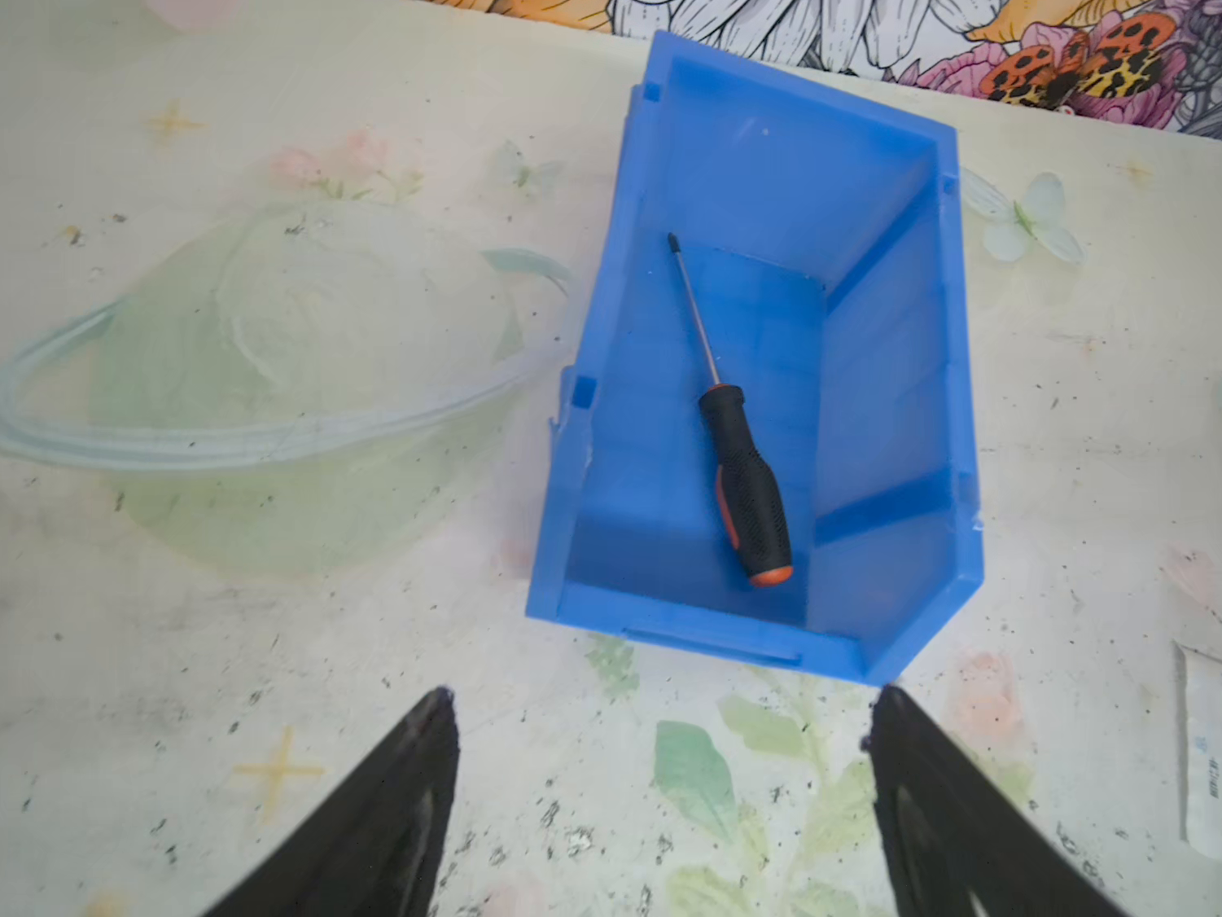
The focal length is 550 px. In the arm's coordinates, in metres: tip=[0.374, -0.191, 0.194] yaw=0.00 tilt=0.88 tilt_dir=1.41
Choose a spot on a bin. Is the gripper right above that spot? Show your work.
Bin: pixel (894, 365)
Going straight down, the gripper lands at: (590, 690)
Gap right in the image ≈ 0.129 m
Gap up in the image ≈ 0.131 m
Image right, in the arm's axes = (cos(yaw), sin(yaw)) = (cos(0.00), sin(0.00)) = (1.000, 0.000)
Image up, in the arm's axes = (-sin(yaw), cos(yaw)) = (0.000, 1.000)
Move = gap right × image right + gap up × image up = 0.129 × (1.000, 0.000) + 0.131 × (0.000, 1.000) = (0.129, 0.131) m
New position = tip + move = (0.374, -0.191) + (0.129, 0.131) = (0.503, -0.060) m
Length of the move = √(0.129² + 0.131²) = 0.184 m
Lined up (within 0.02 m)? 0.184 ≥ 0.02, so no
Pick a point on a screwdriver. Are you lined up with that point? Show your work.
Screwdriver: pixel (741, 483)
Going straight down, the gripper lands at: (590, 690)
Gap right in the image ≈ 0.067 m
Gap up in the image ≈ 0.088 m
Image right, in the arm's axes = (cos(yaw), sin(yaw)) = (cos(0.00), sin(0.00)) = (1.000, 0.000)
Image up, in the arm's axes = (-sin(yaw), cos(yaw)) = (0.000, 1.000)
Move = gap right × image right + gap up × image up = 0.067 × (1.000, 0.000) + 0.088 × (0.000, 1.000) = (0.067, 0.088) m
New position = tip + move = (0.374, -0.191) + (0.067, 0.088) = (0.441, -0.103) m
Length of the move = √(0.067² + 0.088²) = 0.111 m
Lined up (within 0.02 m)? 0.111 ≥ 0.02, so no
